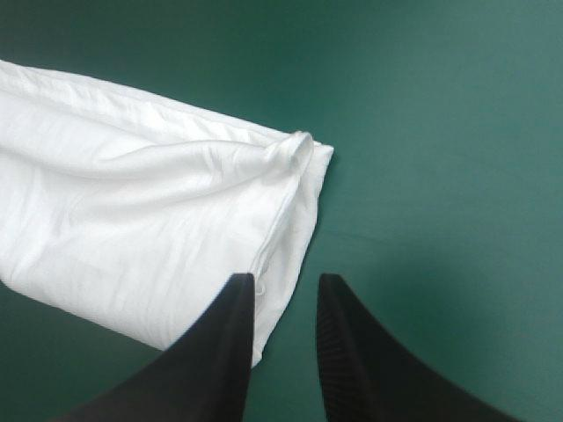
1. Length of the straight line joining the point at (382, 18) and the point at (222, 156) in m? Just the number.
0.137
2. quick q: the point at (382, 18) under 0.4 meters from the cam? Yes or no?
yes
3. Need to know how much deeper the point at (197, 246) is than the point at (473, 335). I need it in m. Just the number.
0.051
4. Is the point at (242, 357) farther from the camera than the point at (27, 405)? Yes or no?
no
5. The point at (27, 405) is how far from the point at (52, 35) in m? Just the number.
0.287
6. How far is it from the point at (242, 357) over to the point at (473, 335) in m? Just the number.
0.174
